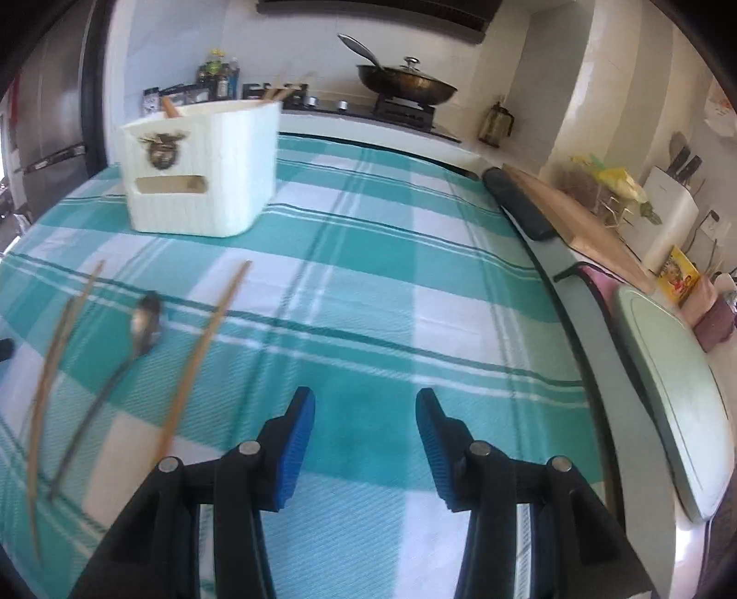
> Which is nearer to us in this shot, the surface at (265, 530) or the surface at (485, 217)?
surface at (265, 530)
> The surface at (421, 158) is how far from the camera in inches? Number only.
22.6
> As seen in the photo, which lies farther from the camera: the surface at (388, 300) or the surface at (450, 214)?
surface at (450, 214)
> depth from camera for the surface at (122, 292)
I need it in inches. Number only.
6.9
> Not the pixel distance, the real one: how far is the surface at (122, 292) from the surface at (485, 217) in inches? Number only.
19.1
> Report the depth value at the surface at (443, 249). I need it in inches. Number only.
11.8
